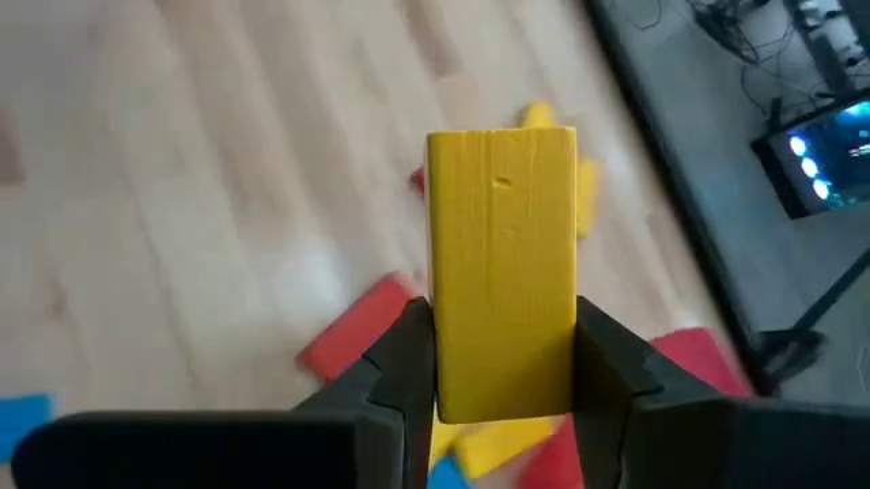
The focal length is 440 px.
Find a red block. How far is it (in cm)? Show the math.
Position in the image: (360, 325)
Opposite edges: (312, 371), (404, 284)
Span in the image = √((404 − 312)² + (371 − 284)²) = 127 px
True span ≈ 7.7 cm
Depth = focal length × true span ÷ span in the image = 440 × 7.7 ÷ 127 = 26.7 cm
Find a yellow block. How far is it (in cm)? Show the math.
Position in the image: (503, 171)
Opposite edges: (502, 131), (502, 419)
Span in the image = 419 − 131 = 288 px
True span ≈ 5.8 cm
Depth = focal length × true span ÷ span in the image = 440 × 5.8 ÷ 288 = 8.9 cm
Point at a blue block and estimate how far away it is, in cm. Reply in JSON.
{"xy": [25, 412], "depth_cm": 19.3}
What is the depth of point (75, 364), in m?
0.215
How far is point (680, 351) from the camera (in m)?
0.330
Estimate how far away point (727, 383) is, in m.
0.338
